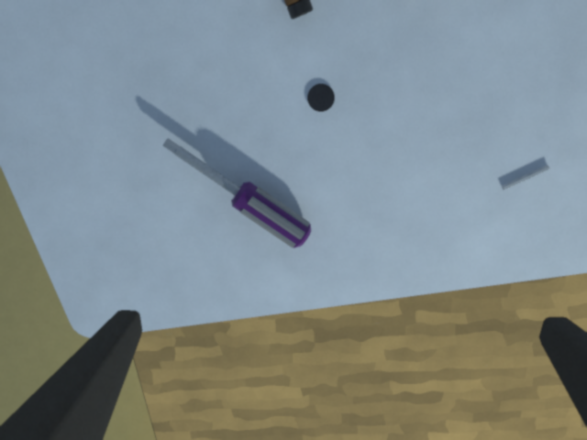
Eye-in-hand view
Input: Report the depth value at the screwdriver at column 253, row 203. Give it in centimeters. Return JSON.
Output: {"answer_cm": 33.7}
Input: From the camera, how far is point column 351, row 294 in centimeters? Return JSON.
Output: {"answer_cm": 39.1}
Input: Tell me the distance from the viewpoint to the coin at column 321, row 97. Give it in centimeters. Return JSON.
Output: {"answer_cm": 32.8}
Input: distance camera point column 5, row 346
Give it in centimeters. Return JSON.
Output: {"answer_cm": 143.8}
Input: In terms of distance to the camera, which is greater: point column 304, row 233 or point column 161, row 319? Return JSON.
Output: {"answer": "point column 161, row 319"}
Input: What distance separates point column 151, row 50 from the camera in centimeters? Return JSON.
Output: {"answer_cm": 32.3}
Input: How far does point column 10, row 94 lie from the point of view of this shot in centimeters? Return JSON.
Output: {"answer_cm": 34.0}
